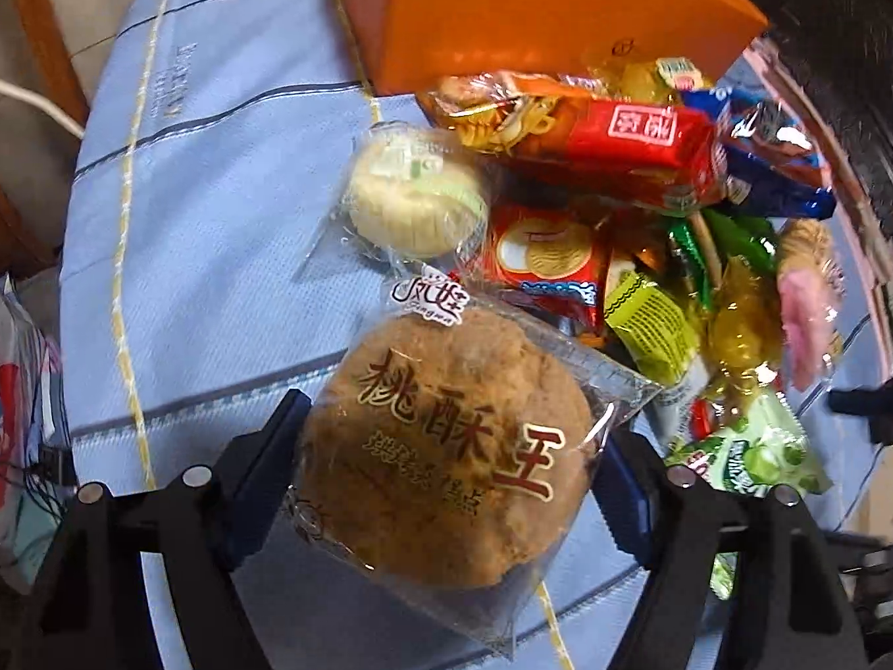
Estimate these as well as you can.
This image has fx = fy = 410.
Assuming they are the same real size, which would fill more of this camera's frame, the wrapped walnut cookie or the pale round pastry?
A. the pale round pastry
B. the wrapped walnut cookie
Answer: B. the wrapped walnut cookie
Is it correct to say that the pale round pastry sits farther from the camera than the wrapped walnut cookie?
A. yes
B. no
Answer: A. yes
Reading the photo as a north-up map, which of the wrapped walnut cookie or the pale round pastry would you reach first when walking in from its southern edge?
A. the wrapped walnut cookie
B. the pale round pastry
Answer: A. the wrapped walnut cookie
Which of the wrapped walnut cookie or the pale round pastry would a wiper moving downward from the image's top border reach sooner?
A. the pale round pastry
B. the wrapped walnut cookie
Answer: A. the pale round pastry
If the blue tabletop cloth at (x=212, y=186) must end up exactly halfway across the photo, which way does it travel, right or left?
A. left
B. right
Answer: B. right
